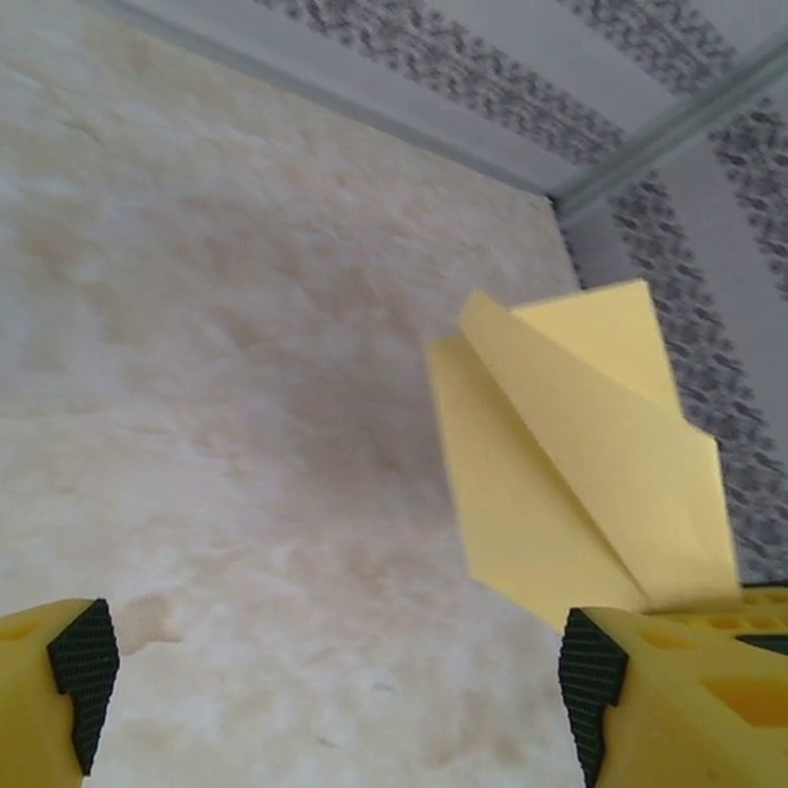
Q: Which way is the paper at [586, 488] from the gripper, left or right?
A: Right
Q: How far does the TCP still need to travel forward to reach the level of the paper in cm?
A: 13.4 centimeters
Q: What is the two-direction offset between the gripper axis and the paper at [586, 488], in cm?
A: Right by 9.3 centimeters, down by 6.4 centimeters
